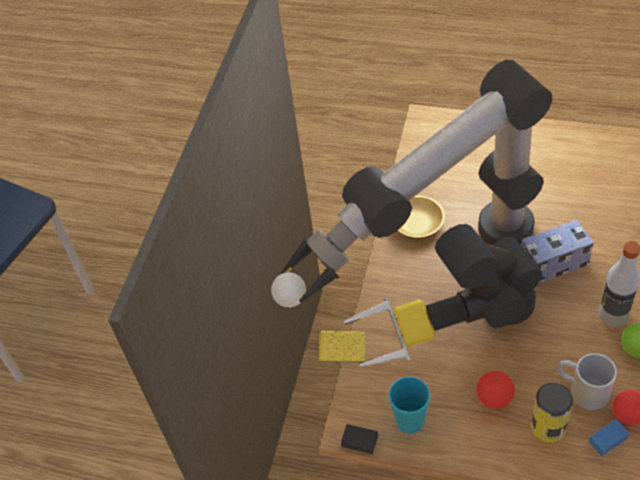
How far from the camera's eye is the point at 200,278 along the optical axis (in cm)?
200.9

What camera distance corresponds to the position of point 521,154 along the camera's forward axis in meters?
1.912

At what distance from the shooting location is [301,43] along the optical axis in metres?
4.003

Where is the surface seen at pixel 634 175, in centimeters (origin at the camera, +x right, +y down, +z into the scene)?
(72.5, -14.9, 221.6)

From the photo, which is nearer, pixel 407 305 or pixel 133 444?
pixel 407 305

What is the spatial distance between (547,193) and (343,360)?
68.8 cm

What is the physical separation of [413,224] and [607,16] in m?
2.185

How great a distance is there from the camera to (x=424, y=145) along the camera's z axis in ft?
5.932

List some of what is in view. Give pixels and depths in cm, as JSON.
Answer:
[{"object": "bowl", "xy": [423, 218], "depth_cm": 218.9}, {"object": "cup", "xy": [409, 400], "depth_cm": 187.7}]

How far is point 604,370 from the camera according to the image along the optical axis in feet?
6.116

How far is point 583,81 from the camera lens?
3718 millimetres

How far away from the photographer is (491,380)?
1.850 m

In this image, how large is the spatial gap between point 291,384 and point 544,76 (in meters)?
1.652

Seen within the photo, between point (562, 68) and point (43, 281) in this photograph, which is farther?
point (562, 68)

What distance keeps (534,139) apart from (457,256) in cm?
64.8

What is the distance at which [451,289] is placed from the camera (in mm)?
2069

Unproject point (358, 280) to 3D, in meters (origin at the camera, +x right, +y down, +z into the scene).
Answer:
(0.130, 0.136, 3.238)

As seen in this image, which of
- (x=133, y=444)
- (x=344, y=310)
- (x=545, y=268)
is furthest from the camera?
(x=344, y=310)
